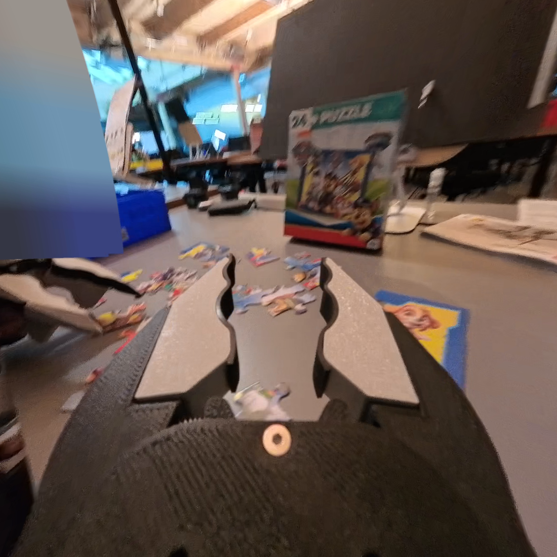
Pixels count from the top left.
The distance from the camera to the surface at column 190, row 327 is 8.3 cm.
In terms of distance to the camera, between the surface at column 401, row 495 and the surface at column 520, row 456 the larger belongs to the surface at column 520, row 456.
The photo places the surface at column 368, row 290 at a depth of 29.8 cm.
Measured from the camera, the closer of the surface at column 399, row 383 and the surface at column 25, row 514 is the surface at column 399, row 383.
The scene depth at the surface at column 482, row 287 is 27.6 cm.
